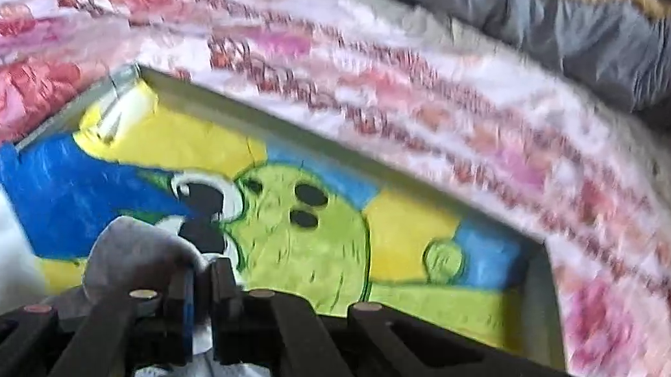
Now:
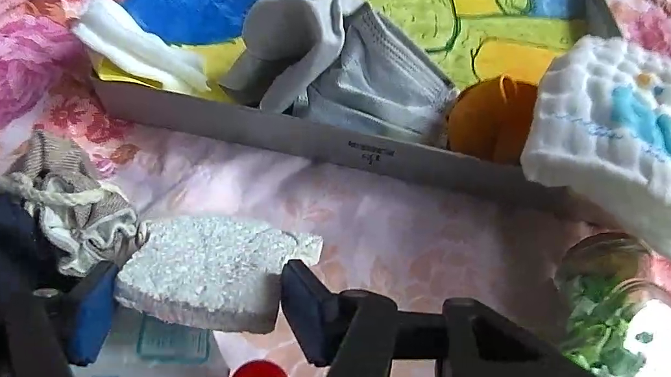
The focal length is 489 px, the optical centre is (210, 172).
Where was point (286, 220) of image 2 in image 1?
out of view
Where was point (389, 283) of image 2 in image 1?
out of view
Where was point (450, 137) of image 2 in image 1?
out of view
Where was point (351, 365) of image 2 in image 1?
on the gripper
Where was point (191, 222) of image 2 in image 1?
out of view
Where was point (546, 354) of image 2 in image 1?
on the gripper
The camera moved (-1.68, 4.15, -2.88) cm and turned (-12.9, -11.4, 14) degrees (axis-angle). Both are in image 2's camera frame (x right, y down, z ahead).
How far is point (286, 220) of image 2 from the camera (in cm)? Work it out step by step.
In image 1: out of view, so can't triangulate
Depth: about 25.5 cm
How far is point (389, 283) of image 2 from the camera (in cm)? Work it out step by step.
In image 1: out of view, so can't triangulate
Depth: about 22.5 cm
